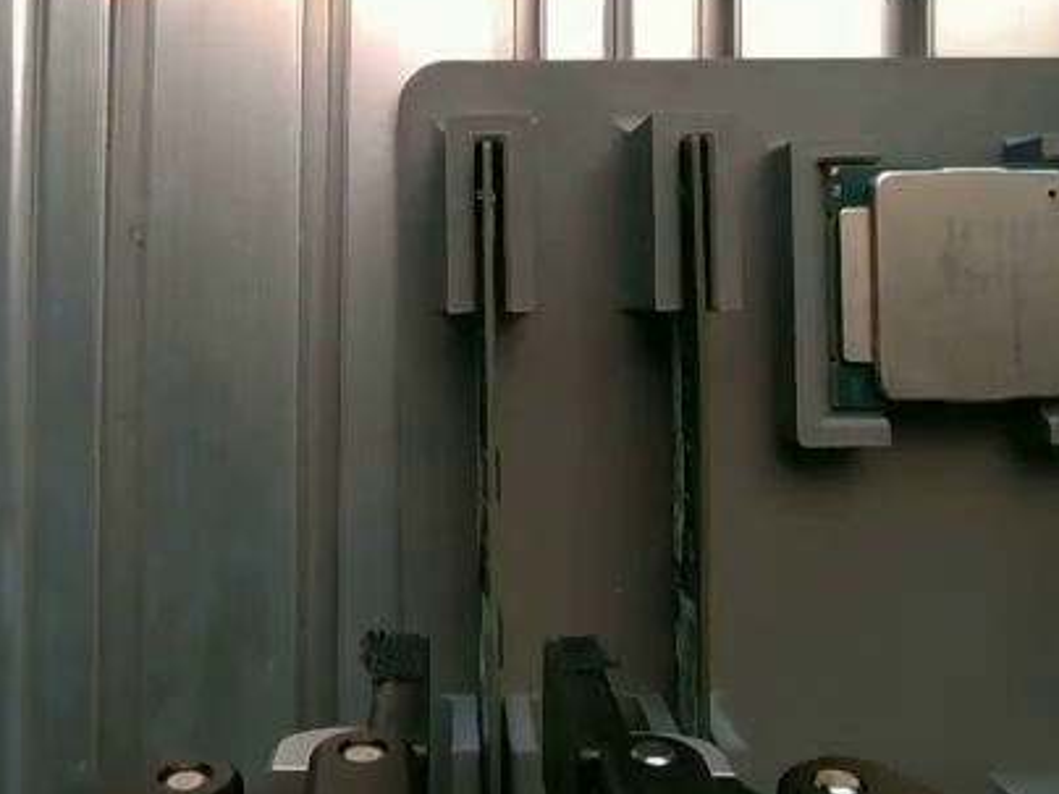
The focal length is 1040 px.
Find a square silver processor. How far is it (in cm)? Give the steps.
Position in the image: (973, 245)
Edges: (976, 169), (976, 399)
Size in pixels = 399 - 169 = 230 px
Physical size ≈ 4.2 cm
Depth = focal length · physical size / size in pixels = 1040 · 4.2 / 230 = 19.0 cm
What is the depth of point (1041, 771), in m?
0.200
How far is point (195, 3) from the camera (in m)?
0.214
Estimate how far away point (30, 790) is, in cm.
20.7
